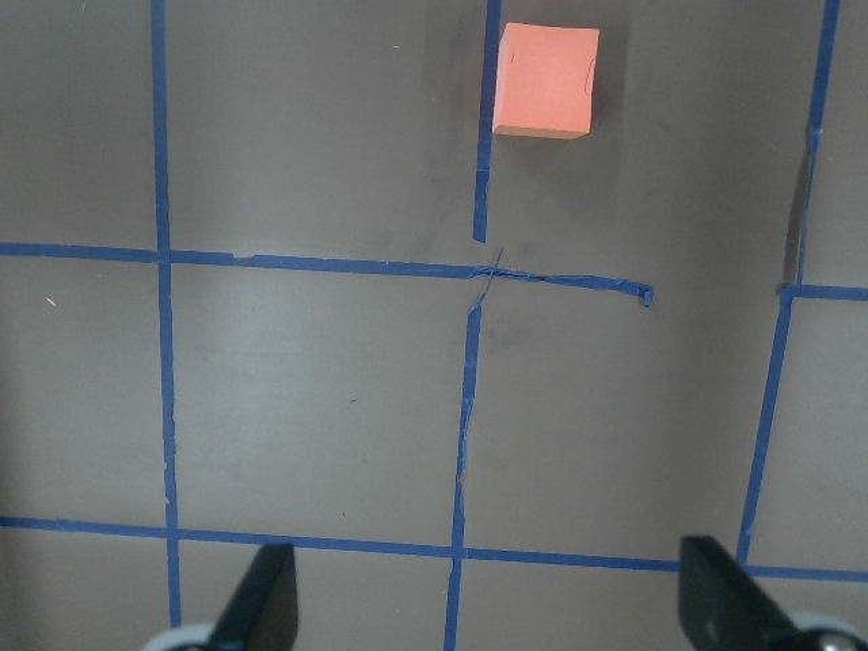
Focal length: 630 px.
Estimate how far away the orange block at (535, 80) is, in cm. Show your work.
Physical size ≈ 6.0 cm
Endpoints: (497, 77), (591, 85)
Size in pixels = √((591 - 497)² + (85 - 77)²) = 94 px
Depth = focal length · physical size / size in pixels = 630 · 6.0 / 94 = 40.2 cm
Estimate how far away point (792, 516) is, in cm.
51.5
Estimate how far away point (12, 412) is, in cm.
52.1
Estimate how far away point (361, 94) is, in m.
0.459
